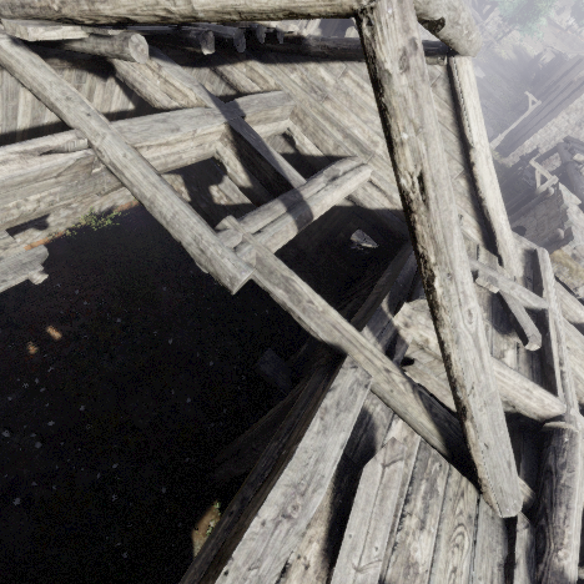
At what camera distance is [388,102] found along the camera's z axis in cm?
303

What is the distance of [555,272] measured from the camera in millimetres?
13641

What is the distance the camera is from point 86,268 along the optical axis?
9.66m

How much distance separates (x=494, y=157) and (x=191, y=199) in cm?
3010

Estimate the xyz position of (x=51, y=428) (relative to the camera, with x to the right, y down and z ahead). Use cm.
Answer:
(-448, 251, 765)

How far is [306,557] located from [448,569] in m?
1.53

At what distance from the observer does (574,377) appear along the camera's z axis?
23.4 feet

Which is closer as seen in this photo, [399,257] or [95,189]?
[95,189]

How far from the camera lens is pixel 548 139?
3074cm

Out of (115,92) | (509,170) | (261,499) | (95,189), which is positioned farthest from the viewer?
(509,170)

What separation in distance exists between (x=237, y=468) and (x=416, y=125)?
643cm

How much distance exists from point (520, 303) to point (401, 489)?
4.31m

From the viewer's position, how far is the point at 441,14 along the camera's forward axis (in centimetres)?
383

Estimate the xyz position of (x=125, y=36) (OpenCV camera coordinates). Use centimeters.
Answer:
(-180, -277, 406)

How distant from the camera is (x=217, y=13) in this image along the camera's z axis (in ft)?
10.8

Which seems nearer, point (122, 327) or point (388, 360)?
point (388, 360)

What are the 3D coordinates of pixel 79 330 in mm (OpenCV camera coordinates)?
(-4678, 804, 8829)

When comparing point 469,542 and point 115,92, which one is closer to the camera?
point 469,542

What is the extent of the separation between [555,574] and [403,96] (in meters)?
4.77

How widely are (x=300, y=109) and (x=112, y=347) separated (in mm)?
6571

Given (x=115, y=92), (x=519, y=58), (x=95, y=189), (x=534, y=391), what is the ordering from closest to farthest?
(x=95, y=189)
(x=534, y=391)
(x=115, y=92)
(x=519, y=58)

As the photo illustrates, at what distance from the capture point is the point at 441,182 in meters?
3.21

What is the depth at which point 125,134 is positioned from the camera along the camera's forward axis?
4.70 metres
